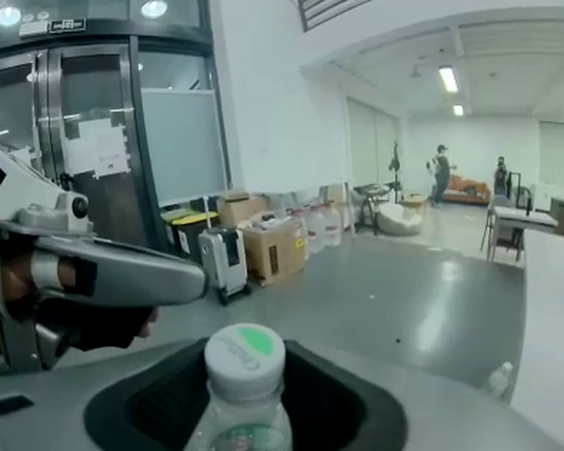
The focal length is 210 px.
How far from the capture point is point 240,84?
211.7 cm

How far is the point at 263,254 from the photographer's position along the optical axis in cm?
168.2

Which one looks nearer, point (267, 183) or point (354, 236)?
point (267, 183)

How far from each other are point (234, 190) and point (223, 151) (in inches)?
24.57

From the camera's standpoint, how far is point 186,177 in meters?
2.163

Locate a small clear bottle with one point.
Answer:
(247, 440)

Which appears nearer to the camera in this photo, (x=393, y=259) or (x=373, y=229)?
(x=393, y=259)

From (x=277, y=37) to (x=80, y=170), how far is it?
2840 mm

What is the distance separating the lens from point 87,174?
1.438 metres

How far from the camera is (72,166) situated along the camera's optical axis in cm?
132.3

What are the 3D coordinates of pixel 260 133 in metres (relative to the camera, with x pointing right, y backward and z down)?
(-0.234, -2.405, -1.086)

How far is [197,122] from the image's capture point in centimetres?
216.0

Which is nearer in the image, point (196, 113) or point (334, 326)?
point (334, 326)

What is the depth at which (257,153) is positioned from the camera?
2.413 metres

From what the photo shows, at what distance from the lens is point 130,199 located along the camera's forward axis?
1.756m

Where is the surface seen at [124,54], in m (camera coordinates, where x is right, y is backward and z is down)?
(-1.465, -1.437, -1.715)

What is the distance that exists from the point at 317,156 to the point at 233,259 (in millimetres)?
2314

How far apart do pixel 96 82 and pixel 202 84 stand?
3.866ft
